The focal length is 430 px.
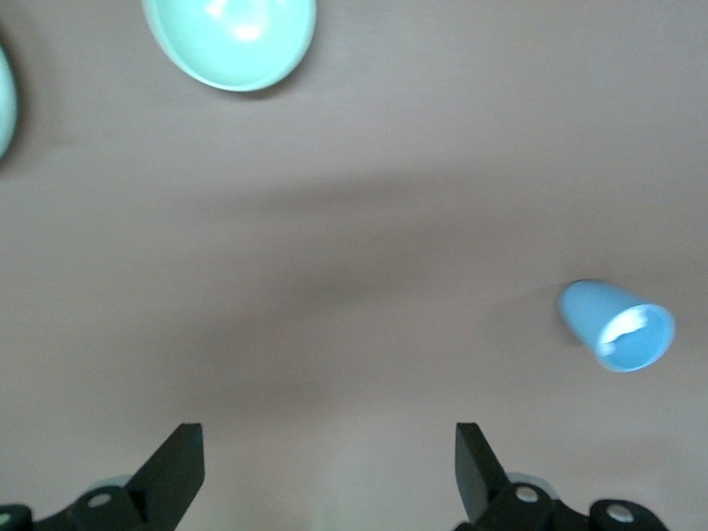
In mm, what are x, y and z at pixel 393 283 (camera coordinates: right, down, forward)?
(42, 16, 510)

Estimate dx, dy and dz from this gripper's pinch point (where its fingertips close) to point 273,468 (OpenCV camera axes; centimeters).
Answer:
(-10.6, 21.3, 42.9)

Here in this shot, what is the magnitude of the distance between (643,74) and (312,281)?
0.42 metres

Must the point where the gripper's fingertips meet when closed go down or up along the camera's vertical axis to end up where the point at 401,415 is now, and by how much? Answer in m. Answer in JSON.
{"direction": "down", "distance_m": 0.134}

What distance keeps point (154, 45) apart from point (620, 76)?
0.47m

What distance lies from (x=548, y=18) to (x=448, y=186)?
0.620 feet

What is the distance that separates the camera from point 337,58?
1.378ft

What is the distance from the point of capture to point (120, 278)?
479mm

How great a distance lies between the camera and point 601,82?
449 mm

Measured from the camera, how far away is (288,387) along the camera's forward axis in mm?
549

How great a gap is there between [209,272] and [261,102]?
19.4 cm

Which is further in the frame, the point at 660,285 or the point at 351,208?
the point at 660,285

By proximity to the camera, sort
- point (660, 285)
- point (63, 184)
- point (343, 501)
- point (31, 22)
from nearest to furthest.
point (31, 22)
point (63, 184)
point (660, 285)
point (343, 501)

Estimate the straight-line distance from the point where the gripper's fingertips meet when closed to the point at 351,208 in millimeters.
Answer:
336

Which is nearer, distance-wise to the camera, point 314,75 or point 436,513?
point 314,75

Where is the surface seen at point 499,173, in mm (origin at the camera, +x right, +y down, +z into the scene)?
(157, -108, 474)

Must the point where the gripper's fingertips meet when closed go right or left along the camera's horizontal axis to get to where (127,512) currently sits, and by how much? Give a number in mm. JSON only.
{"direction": "left", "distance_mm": 43}

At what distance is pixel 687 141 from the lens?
1.573 ft

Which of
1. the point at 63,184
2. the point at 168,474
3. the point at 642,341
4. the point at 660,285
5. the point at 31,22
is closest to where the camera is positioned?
the point at 168,474

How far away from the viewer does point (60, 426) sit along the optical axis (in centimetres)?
54.0

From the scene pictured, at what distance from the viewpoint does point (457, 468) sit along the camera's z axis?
147 mm

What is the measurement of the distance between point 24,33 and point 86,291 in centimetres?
25.7

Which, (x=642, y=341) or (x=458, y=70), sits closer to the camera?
(x=458, y=70)

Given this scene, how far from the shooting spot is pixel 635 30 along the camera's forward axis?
0.43 metres

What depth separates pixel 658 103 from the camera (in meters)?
0.46

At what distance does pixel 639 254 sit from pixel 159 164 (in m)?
0.57

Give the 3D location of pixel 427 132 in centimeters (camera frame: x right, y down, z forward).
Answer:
(7.4, -14.6, 45.2)
